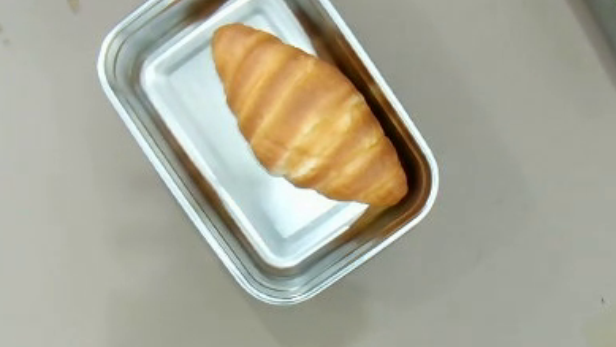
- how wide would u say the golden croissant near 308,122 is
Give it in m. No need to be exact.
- Best guess: 0.07 metres.
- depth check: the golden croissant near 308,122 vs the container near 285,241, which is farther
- The container is farther.
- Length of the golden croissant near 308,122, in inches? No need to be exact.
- 5 inches.
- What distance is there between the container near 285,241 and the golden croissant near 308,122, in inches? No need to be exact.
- It's about 3 inches.
